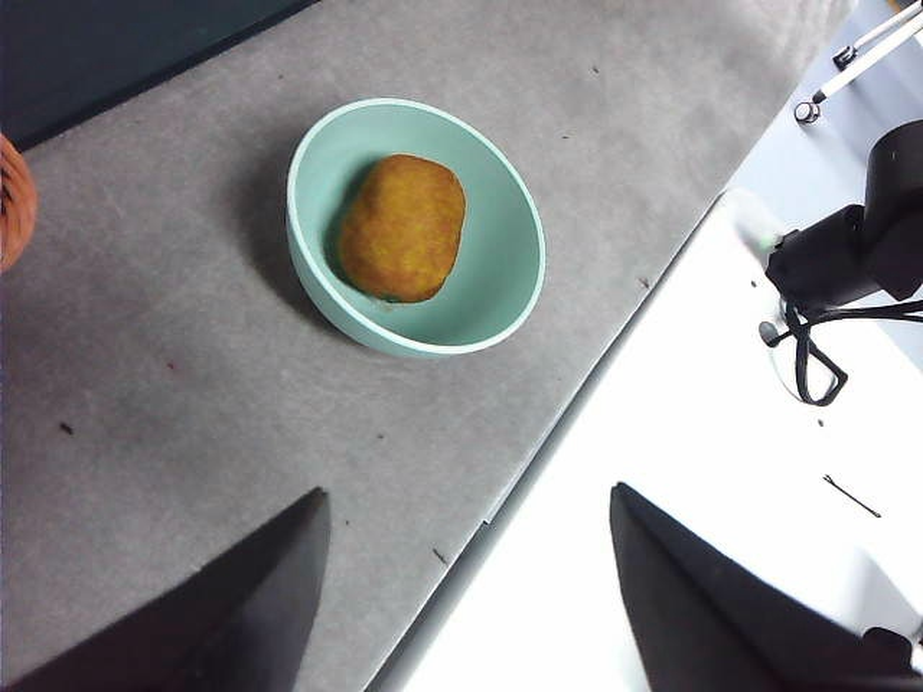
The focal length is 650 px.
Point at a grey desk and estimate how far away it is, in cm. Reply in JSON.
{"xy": [175, 359], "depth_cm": 26.8}
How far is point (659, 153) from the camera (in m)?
0.47
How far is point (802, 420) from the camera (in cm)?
44.4
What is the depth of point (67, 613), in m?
0.23
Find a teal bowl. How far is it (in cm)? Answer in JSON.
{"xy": [505, 253], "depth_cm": 32.2}
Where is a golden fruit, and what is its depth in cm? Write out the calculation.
Pixel: (405, 225)
Opposite edges: (382, 297), (422, 157)
Span in pixels = √((422 − 382)² + (297 − 157)²) = 146 px
True span ≈ 6.8 cm
Distance = focal length × true span ÷ span in pixels = 650 × 6.8 ÷ 146 = 30.3 cm
